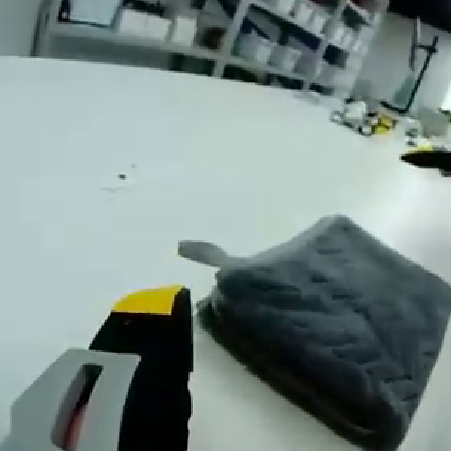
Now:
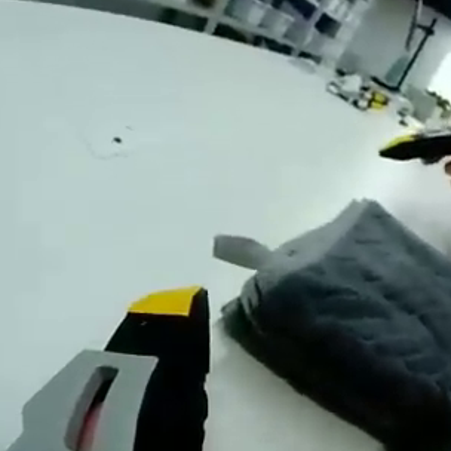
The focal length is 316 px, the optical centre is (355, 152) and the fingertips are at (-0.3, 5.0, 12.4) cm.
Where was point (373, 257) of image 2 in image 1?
[330, 263]
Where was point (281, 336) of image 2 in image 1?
[239, 330]
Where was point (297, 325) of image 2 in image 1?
[245, 318]
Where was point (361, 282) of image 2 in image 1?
[308, 282]
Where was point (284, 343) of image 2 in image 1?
[242, 337]
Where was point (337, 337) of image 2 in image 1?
[274, 325]
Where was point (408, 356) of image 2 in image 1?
[338, 347]
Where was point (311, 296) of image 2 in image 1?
[254, 290]
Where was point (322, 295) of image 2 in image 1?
[263, 290]
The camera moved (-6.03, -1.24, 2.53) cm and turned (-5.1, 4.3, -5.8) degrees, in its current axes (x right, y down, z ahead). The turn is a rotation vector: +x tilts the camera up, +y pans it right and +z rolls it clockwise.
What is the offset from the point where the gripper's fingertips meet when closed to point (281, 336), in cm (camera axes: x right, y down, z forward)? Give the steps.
Same point in image 1: (239, 330)
Lens distortion: too large to triangulate
Estimated depth ≈ 14.6 cm
Right of the camera ≈ -4.0 cm
Down from the camera ≈ 9.9 cm
Offset = (right, down, depth) - fingertips = (-4.0, 9.9, 14.6) - (-0.3, 5.0, 12.4) = (-3.7, 4.9, 2.2) cm
Between the fingers? no
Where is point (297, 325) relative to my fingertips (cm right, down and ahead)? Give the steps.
Same point in image 1: (245, 318)
Lens distortion: too large to triangulate
Estimated depth ≈ 14.3 cm
Right of the camera ≈ -3.0 cm
Down from the camera ≈ 8.9 cm
Offset = (right, down, depth) - fingertips = (-3.0, 8.9, 14.3) - (-0.3, 5.0, 12.4) = (-2.7, 3.9, 1.9) cm
Between the fingers? no
